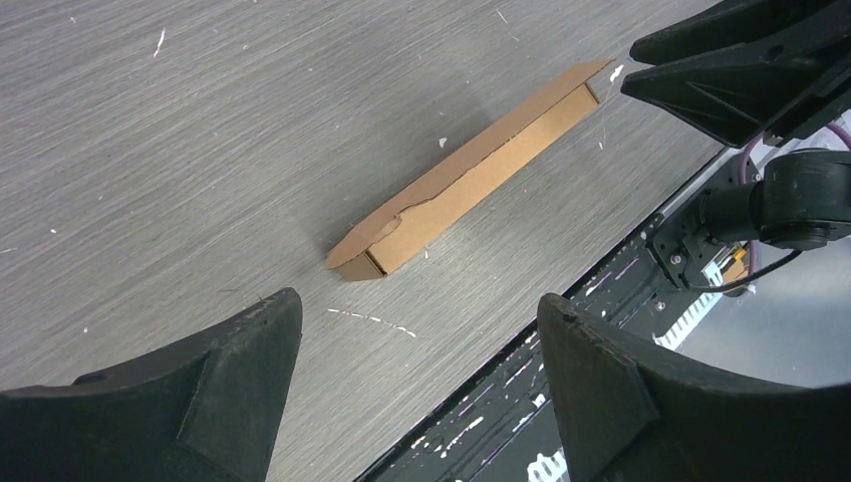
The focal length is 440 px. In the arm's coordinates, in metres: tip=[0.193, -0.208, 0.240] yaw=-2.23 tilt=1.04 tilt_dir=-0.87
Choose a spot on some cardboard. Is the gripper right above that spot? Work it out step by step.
Cardboard: pixel (423, 210)
Going straight down, the gripper lands at: (331, 298)
Offset right in the picture: about 0.033 m
Offset up in the picture: about 0.050 m
Picture right, in the arm's axes = (cos(yaw), sin(yaw)) = (cos(-2.23), sin(-2.23)) = (-0.612, -0.790)
Picture up, in the arm's axes = (-sin(yaw), cos(yaw)) = (0.790, -0.612)
Move = offset right * picture right + offset up * picture up = 0.033 * (-0.612, -0.790) + 0.050 * (0.790, -0.612) = (0.019, -0.057) m
Goal = tip + move = (0.193, -0.208) + (0.019, -0.057) = (0.212, -0.265) m
Distance to move = sqrt(0.019^2 + (-0.057)^2) = 0.060 m
Lined up (within 0.02 m)? 0.060 >= 0.02, so no
